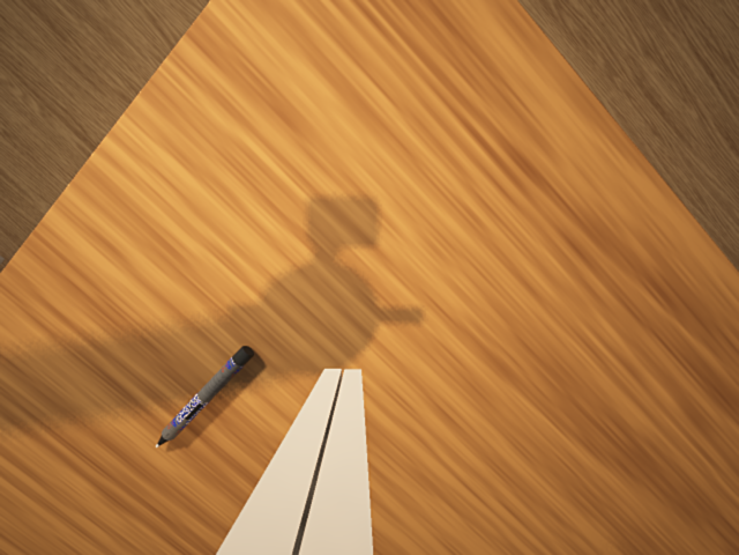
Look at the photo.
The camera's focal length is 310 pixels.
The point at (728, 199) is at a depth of 43.0 in.
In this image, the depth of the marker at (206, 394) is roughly 8.8 in.
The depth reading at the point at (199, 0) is 40.2 in.
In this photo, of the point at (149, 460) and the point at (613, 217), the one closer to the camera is the point at (613, 217).
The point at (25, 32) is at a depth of 41.4 in.
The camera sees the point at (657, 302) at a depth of 8.5 in.
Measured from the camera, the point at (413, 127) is 7.8 in away.
